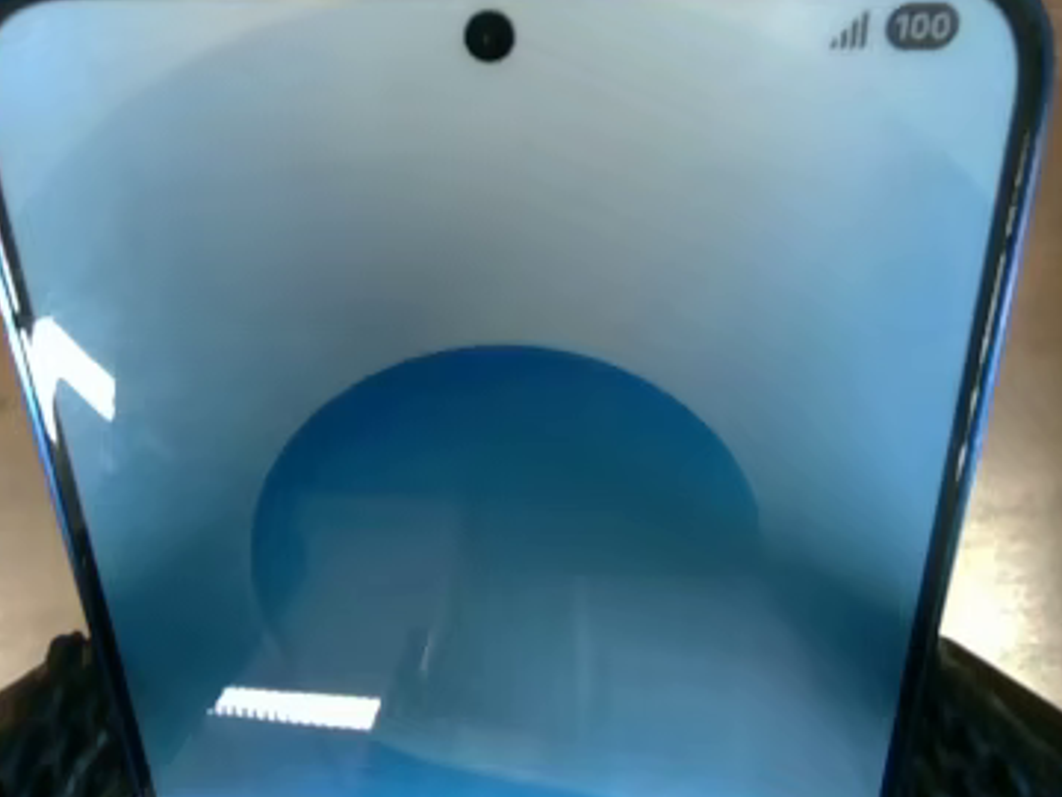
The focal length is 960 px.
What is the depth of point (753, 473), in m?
0.08
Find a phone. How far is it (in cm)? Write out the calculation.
Location: (505, 243)
Endpoints: (30, 413), (980, 413)
Apparent span = 980 - 30 = 950 px
Real span ≈ 7.8 cm
Depth = focal length × real span / apparent span = 960 × 7.8 / 950 = 7.9 cm
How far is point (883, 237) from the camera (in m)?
0.07
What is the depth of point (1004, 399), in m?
0.41
